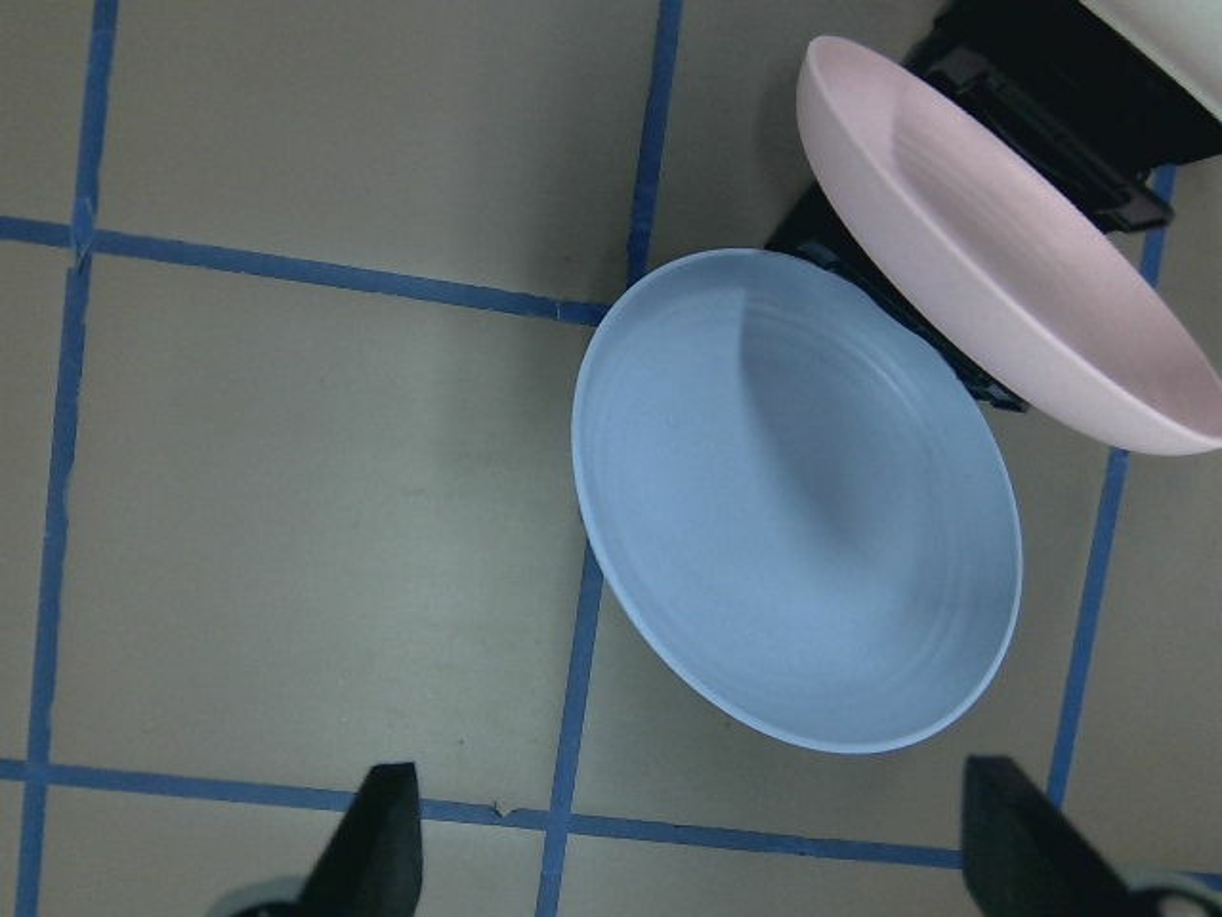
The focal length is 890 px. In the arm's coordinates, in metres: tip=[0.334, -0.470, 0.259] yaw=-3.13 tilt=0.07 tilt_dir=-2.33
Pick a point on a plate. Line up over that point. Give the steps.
Plate: pixel (799, 514)
Spot straight below the gripper: (636, 607)
Gap right in the image ≈ 0.073 m
Gap up in the image ≈ 0.021 m
Image right, in the arm's axes = (cos(yaw), sin(yaw)) = (cos(-3.13), sin(-3.13)) = (-1.000, -0.012)
Image up, in the arm's axes = (-sin(yaw), cos(yaw)) = (0.012, -1.000)
Move = gap right × image right + gap up × image up = 0.073 × (-1.000, -0.012) + 0.021 × (0.012, -1.000) = (-0.073, -0.022) m
New position = tip + move = (0.334, -0.470) + (-0.073, -0.022) = (0.261, -0.492) m
Distance to move = √((-0.073)² + (-0.022)²) = 0.076 m
Lined up before the move (within 0.02 m)? 0.076 ≥ 0.02, so no
